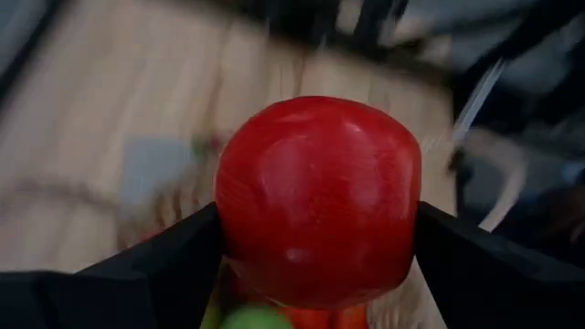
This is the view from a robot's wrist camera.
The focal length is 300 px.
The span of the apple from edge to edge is 6 centimeters.
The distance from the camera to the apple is 9 centimeters.
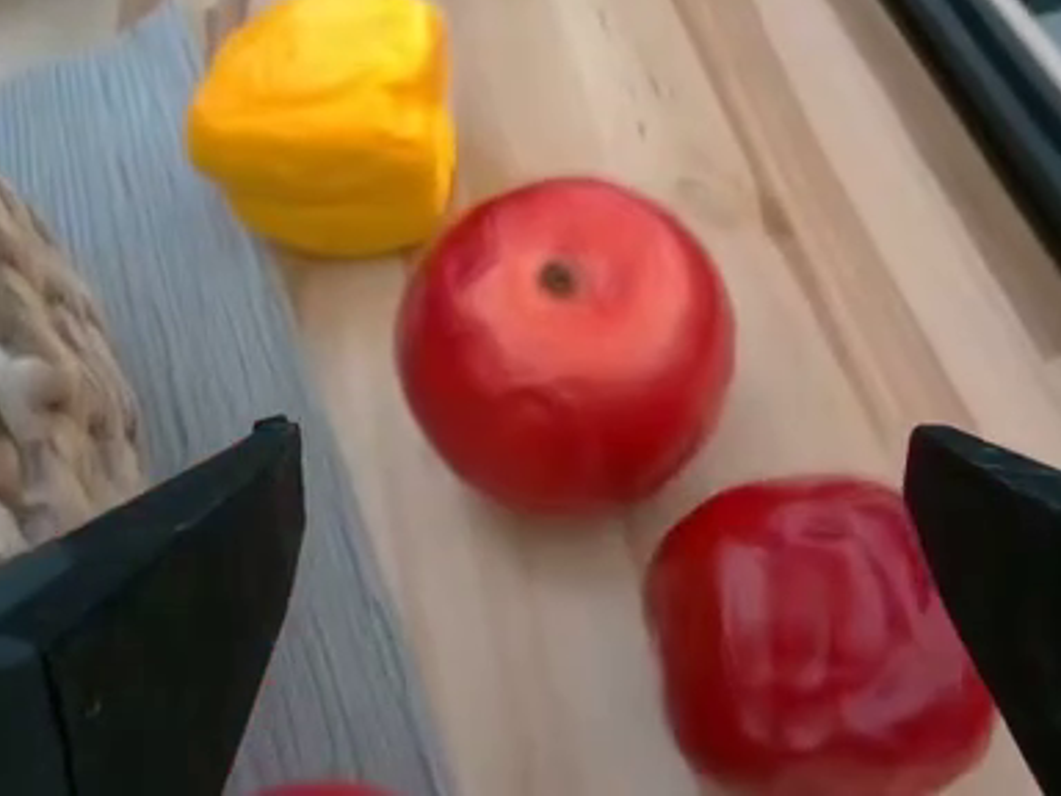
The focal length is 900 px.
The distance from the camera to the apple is 18 centimeters.
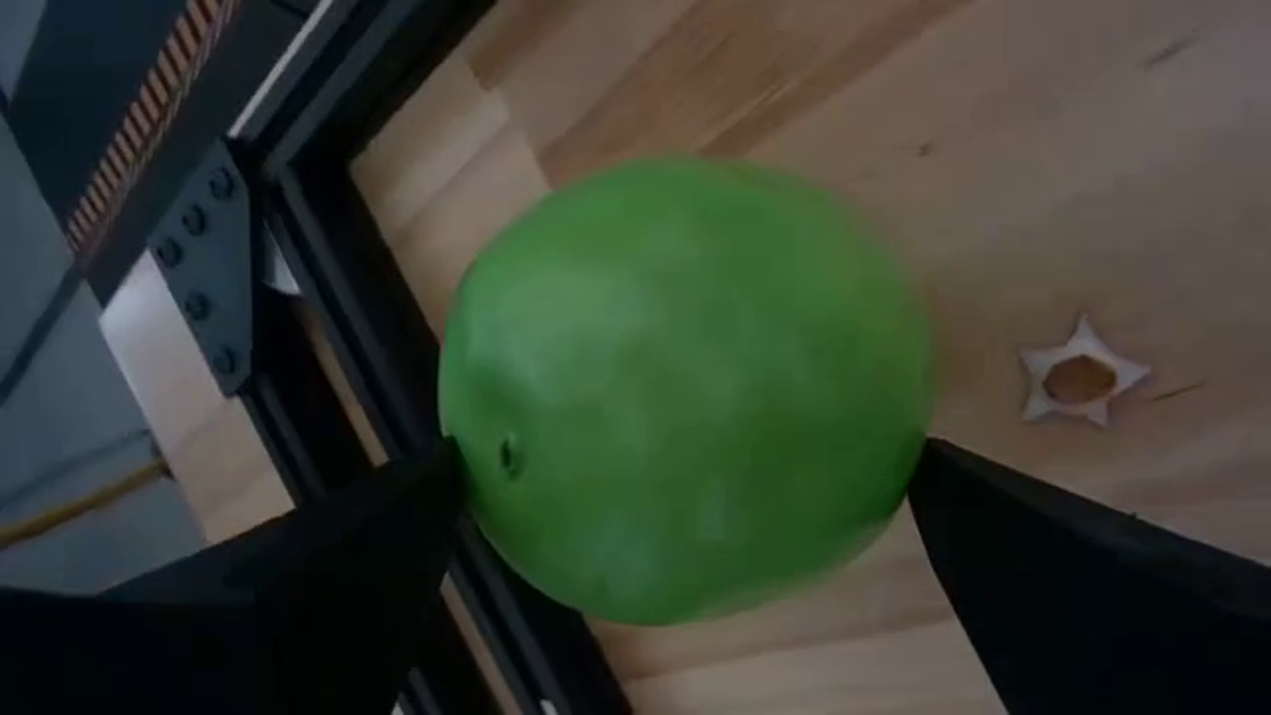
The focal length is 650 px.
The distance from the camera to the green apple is 9 centimeters.
